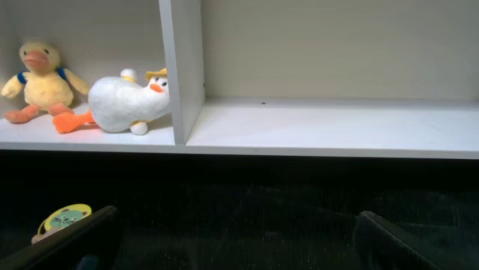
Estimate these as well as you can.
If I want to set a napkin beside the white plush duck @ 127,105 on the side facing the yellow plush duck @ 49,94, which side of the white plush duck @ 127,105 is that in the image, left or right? Left.
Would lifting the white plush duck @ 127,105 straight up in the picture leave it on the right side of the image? No.
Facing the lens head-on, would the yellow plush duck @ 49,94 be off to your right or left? Right.
